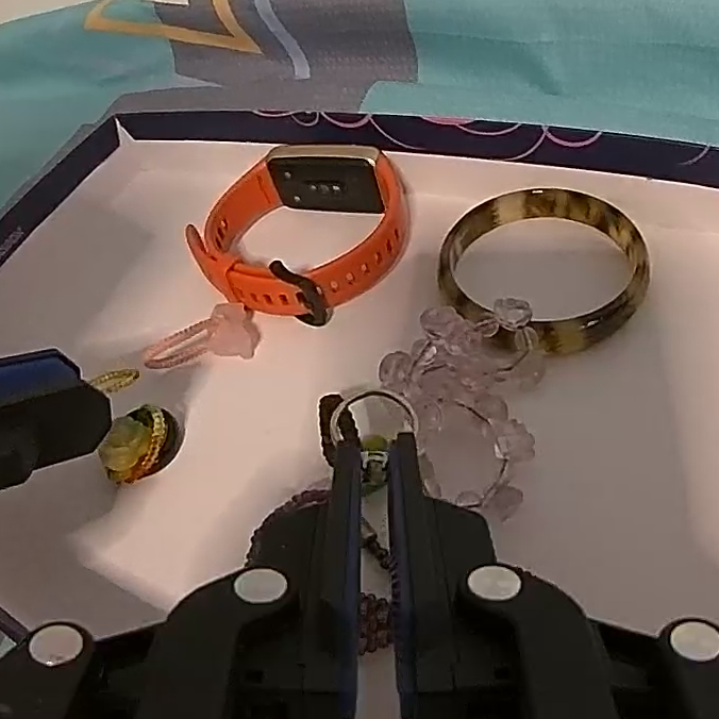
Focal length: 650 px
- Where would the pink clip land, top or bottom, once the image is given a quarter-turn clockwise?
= top
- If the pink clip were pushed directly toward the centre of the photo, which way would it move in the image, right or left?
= right
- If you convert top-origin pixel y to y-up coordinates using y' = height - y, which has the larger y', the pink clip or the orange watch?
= the orange watch
